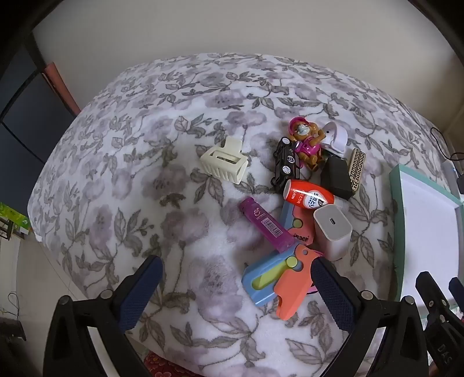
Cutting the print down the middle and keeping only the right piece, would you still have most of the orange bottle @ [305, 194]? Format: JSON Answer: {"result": "yes"}
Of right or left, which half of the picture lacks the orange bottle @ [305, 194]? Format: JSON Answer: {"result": "left"}
